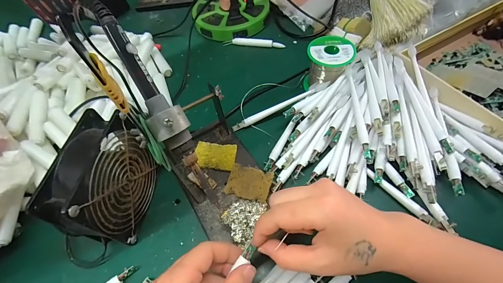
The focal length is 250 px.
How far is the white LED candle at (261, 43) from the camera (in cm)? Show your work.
Opposite edges: (231, 40), (284, 44)
Physical size ≈ 10.3 cm
Apparent size = √((284 − 231)² + (44 − 40)²) = 53 px
Depth = focal length × physical size ÷ apparent size = 250 × 10.3 ÷ 53 = 48.6 cm
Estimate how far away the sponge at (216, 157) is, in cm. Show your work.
Opposite edges: (194, 152), (236, 156)
Physical size ≈ 5.7 cm
Apparent size = √((236 − 194)² + (156 − 152)²) = 42 px
Depth = focal length × physical size ÷ apparent size = 250 × 5.7 ÷ 42 = 33.9 cm
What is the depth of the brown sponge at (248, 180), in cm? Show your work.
Opposite edges: (228, 177), (270, 188)
Physical size ≈ 5.5 cm
Apparent size = √((270 − 228)² + (188 − 177)²) = 43 px
Depth = focal length × physical size ÷ apparent size = 250 × 5.5 ÷ 43 = 32.0 cm
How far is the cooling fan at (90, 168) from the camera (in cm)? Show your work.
Opposite edges: (130, 122), (69, 235)
Physical size ≈ 14.4 cm
Apparent size = √((130 − 69)² + (235 − 122)²) = 128 px
Depth = focal length × physical size ÷ apparent size = 250 × 14.4 ÷ 128 = 28.1 cm
